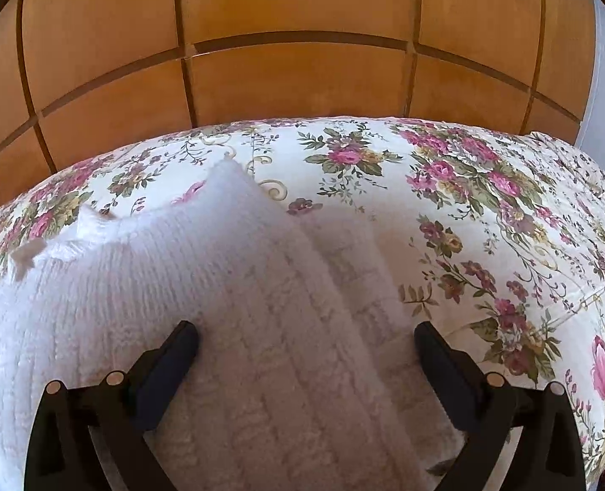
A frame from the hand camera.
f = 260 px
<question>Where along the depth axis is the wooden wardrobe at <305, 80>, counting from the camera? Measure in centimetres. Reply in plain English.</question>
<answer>The wooden wardrobe at <305, 80> has a depth from the camera of 36.7 centimetres.</answer>
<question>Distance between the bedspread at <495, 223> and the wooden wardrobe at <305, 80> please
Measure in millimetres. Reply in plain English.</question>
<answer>The wooden wardrobe at <305, 80> lies at a distance from the bedspread at <495, 223> of about 353 millimetres.</answer>
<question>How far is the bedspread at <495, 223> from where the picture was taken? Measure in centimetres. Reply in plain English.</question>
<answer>The bedspread at <495, 223> has a depth from the camera of 18.8 centimetres.</answer>
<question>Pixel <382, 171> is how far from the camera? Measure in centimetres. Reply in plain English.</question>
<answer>Pixel <382, 171> sits 22.8 centimetres from the camera.</answer>
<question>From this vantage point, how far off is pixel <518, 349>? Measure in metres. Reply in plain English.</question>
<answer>From where the picture was taken, pixel <518, 349> is about 0.102 metres away.</answer>
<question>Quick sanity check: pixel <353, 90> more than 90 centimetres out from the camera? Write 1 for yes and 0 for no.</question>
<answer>0</answer>
